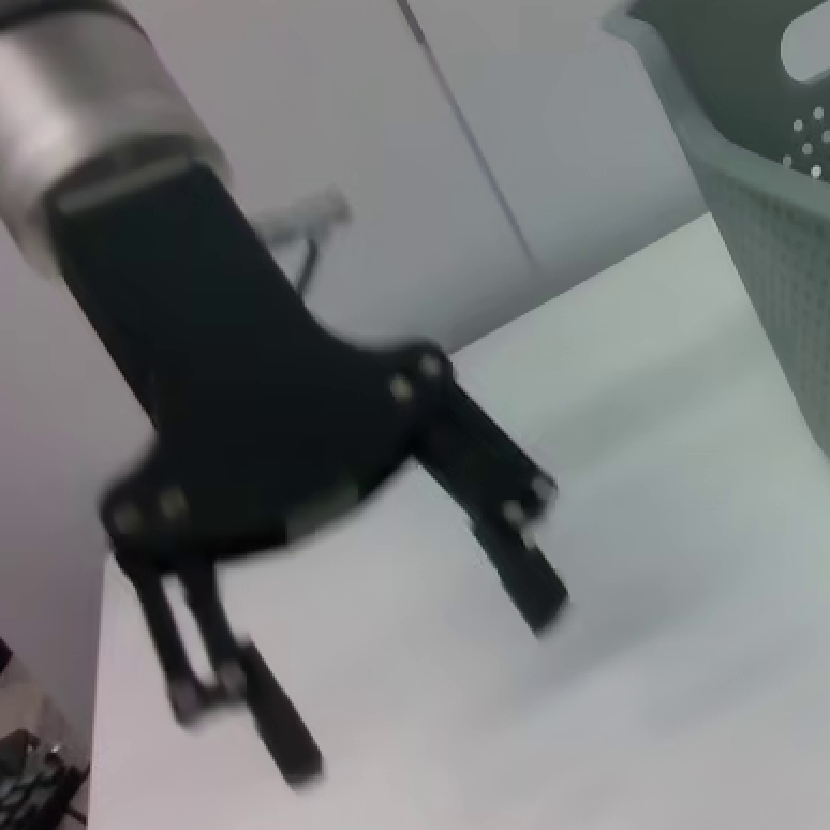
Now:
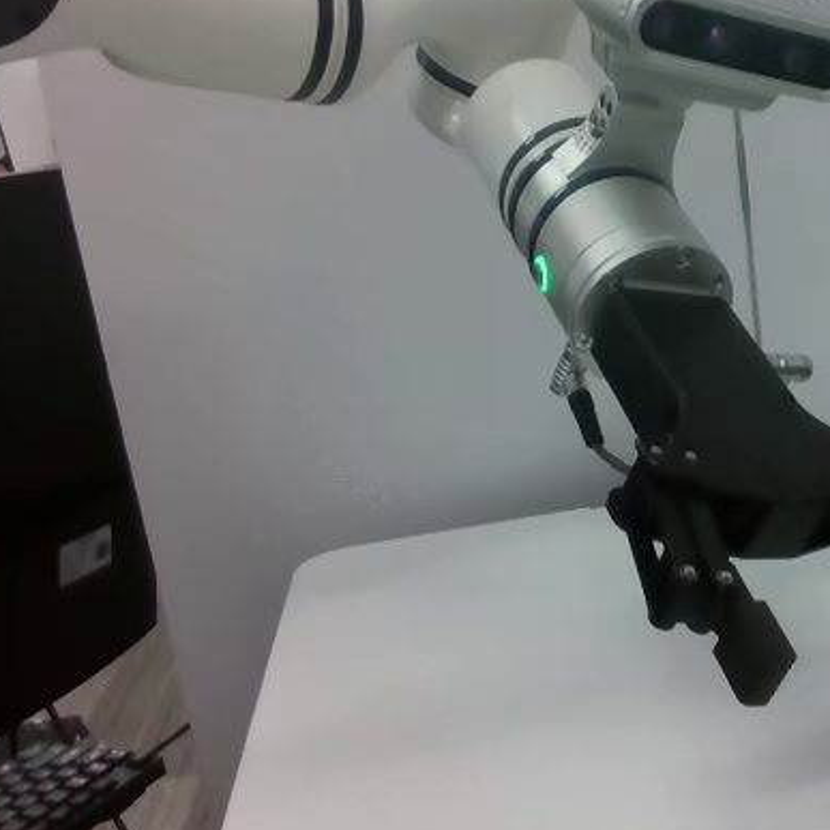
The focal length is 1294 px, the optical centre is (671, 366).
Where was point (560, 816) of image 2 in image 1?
[398, 727]
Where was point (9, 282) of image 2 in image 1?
out of view
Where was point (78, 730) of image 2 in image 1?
[27, 740]
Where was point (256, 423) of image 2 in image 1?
[6, 433]
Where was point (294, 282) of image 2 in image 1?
out of view
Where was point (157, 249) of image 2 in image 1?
out of view
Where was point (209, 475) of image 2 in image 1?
out of view
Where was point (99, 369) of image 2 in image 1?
out of view
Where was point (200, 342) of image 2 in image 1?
out of view
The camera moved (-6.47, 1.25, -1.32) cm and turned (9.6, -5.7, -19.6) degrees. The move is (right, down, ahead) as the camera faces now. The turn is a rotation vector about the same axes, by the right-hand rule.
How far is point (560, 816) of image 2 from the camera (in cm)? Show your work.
Same point in image 1: (398, 727)
Lens distortion: small
With the camera's turn undone = (398, 727) rotated by (-9.6, 5.7, 19.6) degrees = (371, 862)
Shift in x = 371 - 560 = -189 px
Pixels from centre = 371 - 671 = -300 px
Depth = (focal length * move right - pixels from centre * move ahead) / shift = (1294 * (-6.47) - (-300) * (-1.32)) / (-189) = (-8372.18 - 396) / (-189) = -8768.18 / (-189) = 46.4 cm
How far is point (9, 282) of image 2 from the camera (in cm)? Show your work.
Same point in image 1: out of view, so can't triangulate
Depth: about 83.7 cm
